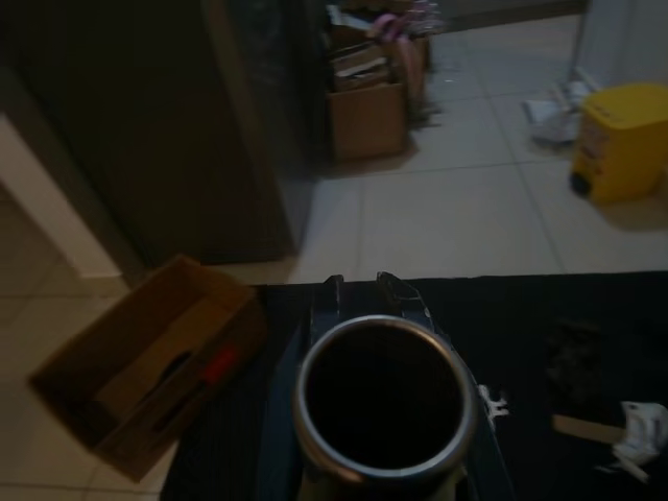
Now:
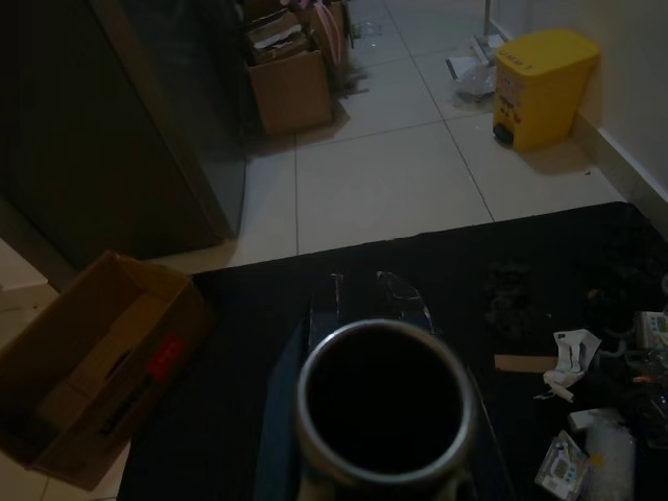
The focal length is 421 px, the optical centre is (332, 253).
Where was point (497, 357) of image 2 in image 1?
[556, 417]
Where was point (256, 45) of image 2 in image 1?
[338, 73]
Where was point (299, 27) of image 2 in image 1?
[382, 60]
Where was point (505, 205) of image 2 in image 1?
[576, 257]
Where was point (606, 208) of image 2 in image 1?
out of view
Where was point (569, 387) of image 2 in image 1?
[642, 465]
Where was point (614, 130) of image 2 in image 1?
out of view
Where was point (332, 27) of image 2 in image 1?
[413, 62]
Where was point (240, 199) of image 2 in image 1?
[305, 219]
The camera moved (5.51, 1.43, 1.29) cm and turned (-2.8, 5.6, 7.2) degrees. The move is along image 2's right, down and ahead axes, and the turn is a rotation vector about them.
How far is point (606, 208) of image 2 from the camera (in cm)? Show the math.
Match in image 1: out of view, so can't triangulate
Depth by eye ≈ 108.6 cm
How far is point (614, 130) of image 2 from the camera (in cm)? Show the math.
Match in image 1: out of view, so can't triangulate
Depth by eye ≈ 110.5 cm
